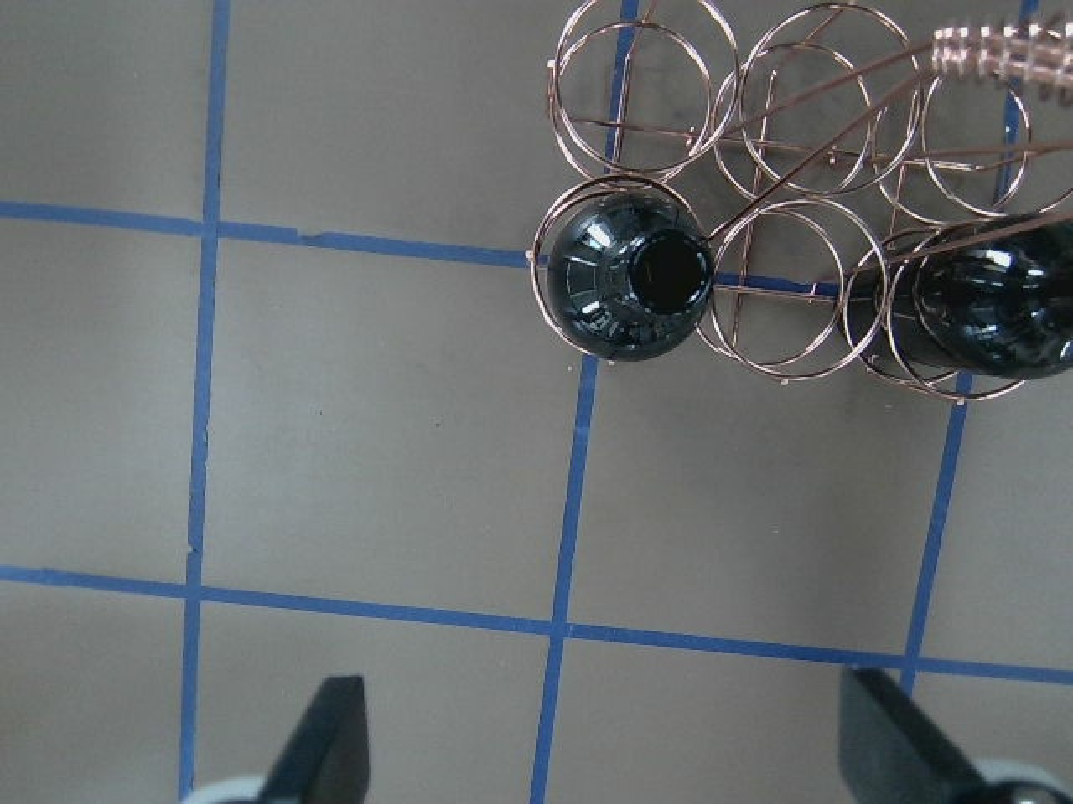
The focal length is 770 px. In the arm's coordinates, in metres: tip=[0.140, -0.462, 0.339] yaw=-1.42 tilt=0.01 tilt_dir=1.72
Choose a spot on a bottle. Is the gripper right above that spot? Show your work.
Bottle: at (631, 267)
Going straight down, the gripper lands at: (568, 442)
Gap right in the picture ≈ 0.016 m
Gap up in the picture ≈ 0.092 m
Picture right, in the arm's axes = (cos(yaw), sin(yaw)) = (cos(-1.42), sin(-1.42)) = (0.150, -0.989)
Picture up, in the arm's axes = (-sin(yaw), cos(yaw)) = (0.989, 0.150)
Move = gap right × picture right + gap up × picture up = 0.016 × (0.150, -0.989) + 0.092 × (0.989, 0.150) = (0.093, -0.002) m
Target = tip + move = (0.140, -0.462) + (0.093, -0.002) = (0.233, -0.464) m
Distance to move = √(0.093² + (-0.002)²) = 0.093 m
Lined up (within 0.02 m)? 0.093 ≥ 0.02, so no
